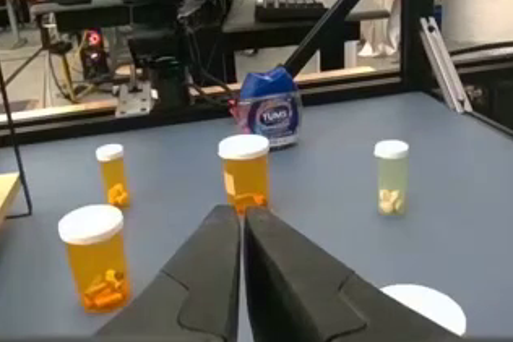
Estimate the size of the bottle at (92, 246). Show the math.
True size ≈ 6.6 cm
Edges: (89, 206), (99, 311)
Size in the image = sqrt((99 - 89)^2 + (311 - 206)^2) = 105 px
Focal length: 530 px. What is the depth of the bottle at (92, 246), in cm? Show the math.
Depth = focal length * true size / size in the image = 530 * 6.6 / 105 = 33.3 cm
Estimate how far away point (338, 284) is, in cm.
7.0
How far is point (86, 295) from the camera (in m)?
0.33
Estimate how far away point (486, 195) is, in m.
0.38
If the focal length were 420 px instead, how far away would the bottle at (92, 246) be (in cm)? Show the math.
Depth = focal length * true size / size in the image = 420 * 6.6 / 105 = 26.4 cm
